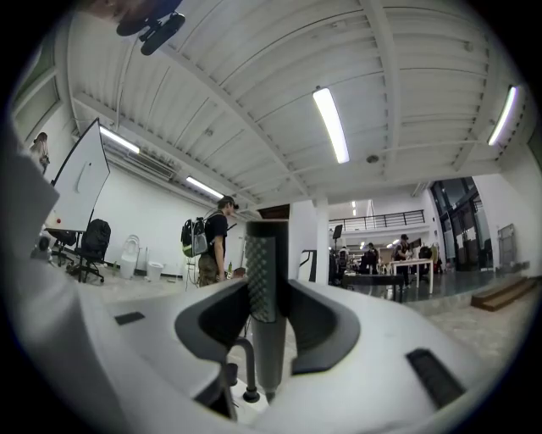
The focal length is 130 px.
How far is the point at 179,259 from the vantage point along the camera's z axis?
131.92 inches

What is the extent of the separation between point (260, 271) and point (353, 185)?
320.5 centimetres

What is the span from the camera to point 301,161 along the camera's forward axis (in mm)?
2367

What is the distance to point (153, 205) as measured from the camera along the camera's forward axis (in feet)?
9.69

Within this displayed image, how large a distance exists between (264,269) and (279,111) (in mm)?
2030

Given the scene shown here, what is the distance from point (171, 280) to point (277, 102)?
4502 mm

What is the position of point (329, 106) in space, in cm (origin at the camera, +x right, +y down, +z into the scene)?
(63.8, -117.7, 104.6)

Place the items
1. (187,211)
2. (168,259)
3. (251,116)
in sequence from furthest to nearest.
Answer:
(187,211)
(168,259)
(251,116)

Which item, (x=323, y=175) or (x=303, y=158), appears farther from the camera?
(x=323, y=175)

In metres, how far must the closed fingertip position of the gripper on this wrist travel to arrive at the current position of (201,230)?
1.38

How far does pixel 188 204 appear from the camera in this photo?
3.82 meters

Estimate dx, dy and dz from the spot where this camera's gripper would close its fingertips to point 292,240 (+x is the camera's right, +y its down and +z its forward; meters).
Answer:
(0.606, 0.595, 3.170)

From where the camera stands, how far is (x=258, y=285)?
3.19 inches

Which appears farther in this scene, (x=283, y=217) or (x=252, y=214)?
(x=252, y=214)

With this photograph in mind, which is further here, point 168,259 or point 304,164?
point 168,259

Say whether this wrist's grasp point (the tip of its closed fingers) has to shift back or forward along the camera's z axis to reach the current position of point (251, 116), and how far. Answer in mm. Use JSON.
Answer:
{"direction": "forward", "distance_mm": 1467}

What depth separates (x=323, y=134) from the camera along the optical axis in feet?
5.60

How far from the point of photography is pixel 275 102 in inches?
52.79

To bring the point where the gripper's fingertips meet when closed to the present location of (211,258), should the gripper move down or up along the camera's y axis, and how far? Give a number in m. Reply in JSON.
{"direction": "down", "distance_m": 0.427}

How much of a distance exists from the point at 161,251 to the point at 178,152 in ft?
9.10

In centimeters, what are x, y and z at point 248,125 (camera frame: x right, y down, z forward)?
(-29.8, -127.6, 155.8)

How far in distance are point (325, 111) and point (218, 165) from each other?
7.989 feet

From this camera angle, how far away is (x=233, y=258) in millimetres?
4883

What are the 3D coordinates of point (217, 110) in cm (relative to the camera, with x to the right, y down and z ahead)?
(-77.2, -154.4, 147.7)

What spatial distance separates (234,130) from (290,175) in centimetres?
135.8

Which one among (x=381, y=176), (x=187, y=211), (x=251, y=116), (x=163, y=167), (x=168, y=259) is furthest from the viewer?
(x=187, y=211)

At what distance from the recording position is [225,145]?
7.053 feet
